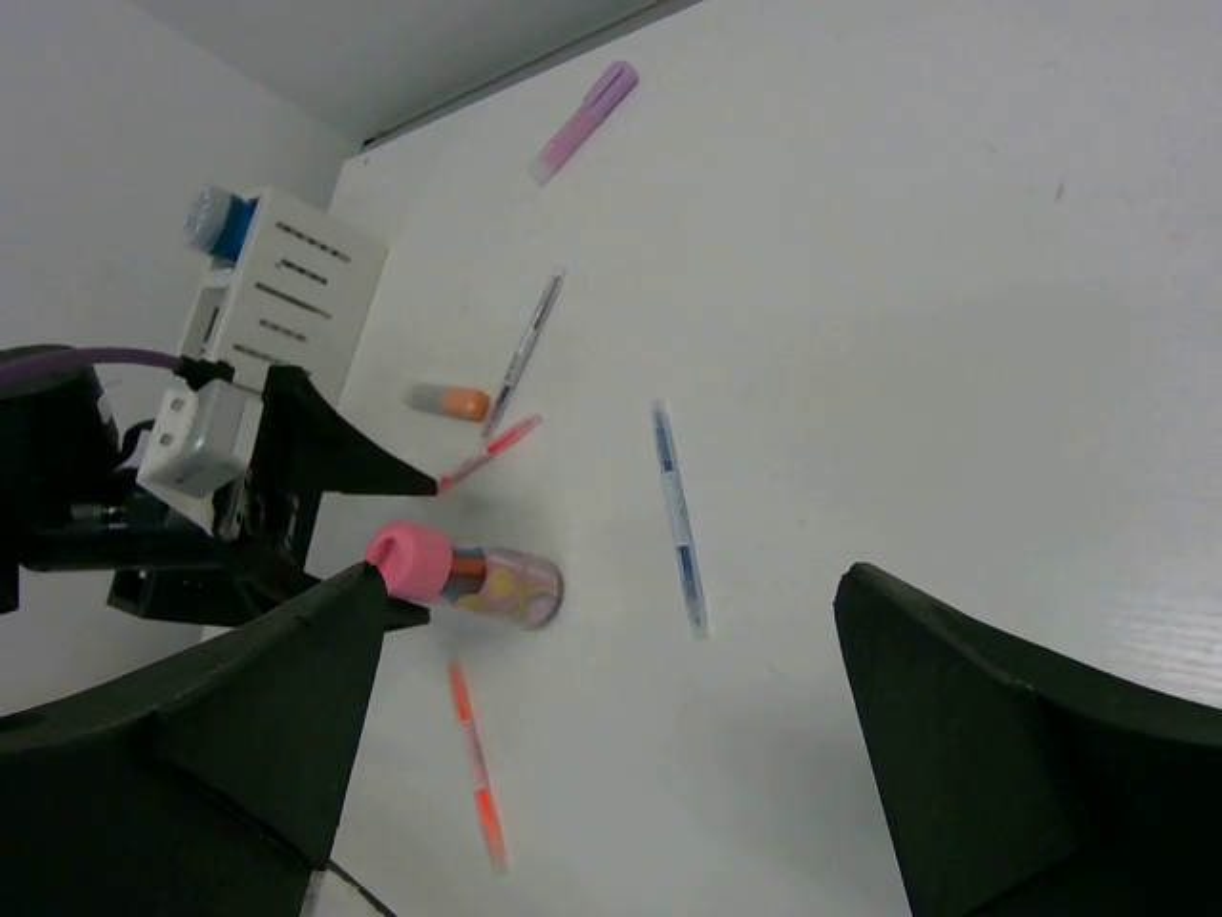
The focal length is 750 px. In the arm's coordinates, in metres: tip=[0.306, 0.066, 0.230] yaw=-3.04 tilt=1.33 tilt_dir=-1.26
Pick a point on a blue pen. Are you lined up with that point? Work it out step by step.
Blue pen: pixel (673, 486)
Going straight down, the gripper lands at: (986, 678)
Gap right in the image: about -0.156 m
Gap up in the image: about 0.126 m
Image right, in the arm's axes = (cos(yaw), sin(yaw)) = (cos(-3.04), sin(-3.04)) = (-0.995, -0.101)
Image up, in the arm's axes = (-sin(yaw), cos(yaw)) = (0.101, -0.995)
Move = gap right * image right + gap up * image up = -0.156 * (-0.995, -0.101) + 0.126 * (0.101, -0.995) = (0.168, -0.110) m
New position = tip + move = (0.306, 0.066) + (0.168, -0.110) = (0.474, -0.044) m
Length of the move = sqrt(0.168^2 + (-0.110)^2) = 0.201 m
Lined up (within 0.02 m)? 0.201 >= 0.02, so no
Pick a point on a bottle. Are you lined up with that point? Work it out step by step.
Bottle: pixel (503, 583)
Going straight down, the gripper lands at: (986, 678)
Gap right in the image: about -0.251 m
Gap up in the image: about 0.074 m
Image right, in the arm's axes = (cos(yaw), sin(yaw)) = (cos(-3.04), sin(-3.04)) = (-0.995, -0.101)
Image up, in the arm's axes = (-sin(yaw), cos(yaw)) = (0.101, -0.995)
Move = gap right * image right + gap up * image up = -0.251 * (-0.995, -0.101) + 0.074 * (0.101, -0.995) = (0.257, -0.048) m
New position = tip + move = (0.306, 0.066) + (0.257, -0.048) = (0.563, 0.018) m
Length of the move = sqrt(0.257^2 + (-0.048)^2) = 0.261 m
Lined up (within 0.02 m)? 0.261 >= 0.02, so no
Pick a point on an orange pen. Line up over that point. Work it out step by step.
Orange pen: pixel (489, 822)
Going straight down, the gripper lands at: (986, 678)
Gap right in the image: about -0.316 m
Gap up in the image: about -0.062 m
Image right, in the arm's axes = (cos(yaw), sin(yaw)) = (cos(-3.04), sin(-3.04)) = (-0.995, -0.101)
Image up, in the arm's axes = (-sin(yaw), cos(yaw)) = (0.101, -0.995)
Move = gap right * image right + gap up * image up = -0.316 * (-0.995, -0.101) + (-0.062) * (0.101, -0.995) = (0.308, 0.094) m
New position = tip + move = (0.306, 0.066) + (0.308, 0.094) = (0.614, 0.160) m
Length of the move = sqrt(0.308^2 + 0.094^2) = 0.322 m
Lined up to begin with (within 0.02 m)? 0.322 >= 0.02, so no
